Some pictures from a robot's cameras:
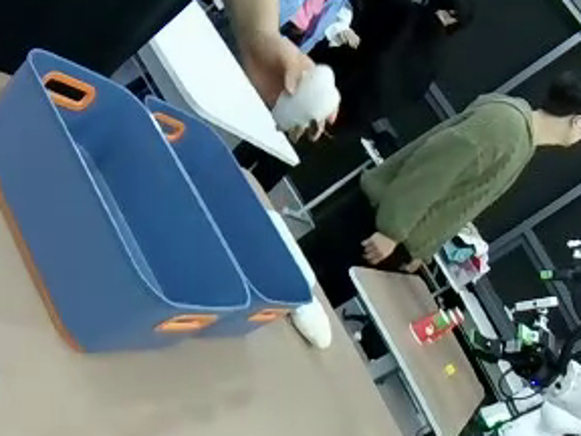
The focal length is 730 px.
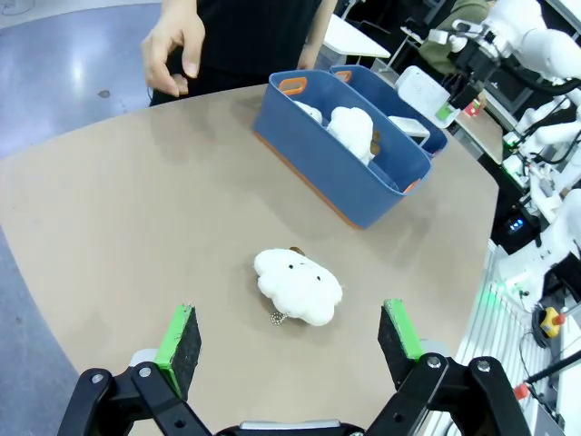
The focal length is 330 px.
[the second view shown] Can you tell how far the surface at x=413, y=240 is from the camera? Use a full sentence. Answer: The distance between the lens and the surface at x=413, y=240 is 0.543 metres.
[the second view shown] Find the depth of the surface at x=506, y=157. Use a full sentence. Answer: The distance between the lens and the surface at x=506, y=157 is 1.718 metres.
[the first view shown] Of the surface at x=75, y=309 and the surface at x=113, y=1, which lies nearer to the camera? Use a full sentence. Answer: Looking at the surface at x=75, y=309 and the surface at x=113, y=1, the camera sits closer to the surface at x=75, y=309.
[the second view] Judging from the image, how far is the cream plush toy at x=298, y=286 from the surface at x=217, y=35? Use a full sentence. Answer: A string stretched from the cream plush toy at x=298, y=286 to the surface at x=217, y=35 would measure 0.510 metres.
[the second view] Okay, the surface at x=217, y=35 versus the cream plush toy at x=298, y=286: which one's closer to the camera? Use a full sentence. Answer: From the camera's viewpoint, the closer of the surface at x=217, y=35 and the cream plush toy at x=298, y=286 is the cream plush toy at x=298, y=286.
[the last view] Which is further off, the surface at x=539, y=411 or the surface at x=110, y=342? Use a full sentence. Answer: Of the surface at x=539, y=411 and the surface at x=110, y=342, the camera is farther from the surface at x=539, y=411.
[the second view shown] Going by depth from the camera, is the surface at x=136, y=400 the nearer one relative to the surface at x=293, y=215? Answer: yes
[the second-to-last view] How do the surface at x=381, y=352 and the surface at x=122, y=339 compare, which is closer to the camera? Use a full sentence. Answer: Depth-wise, of the surface at x=381, y=352 and the surface at x=122, y=339, the nearer is the surface at x=122, y=339.
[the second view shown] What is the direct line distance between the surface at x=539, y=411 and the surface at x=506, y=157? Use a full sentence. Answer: Measured point to point, the surface at x=539, y=411 and the surface at x=506, y=157 are 1.581 metres apart.
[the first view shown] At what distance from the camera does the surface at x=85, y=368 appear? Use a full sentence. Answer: The surface at x=85, y=368 sits 0.571 metres from the camera.
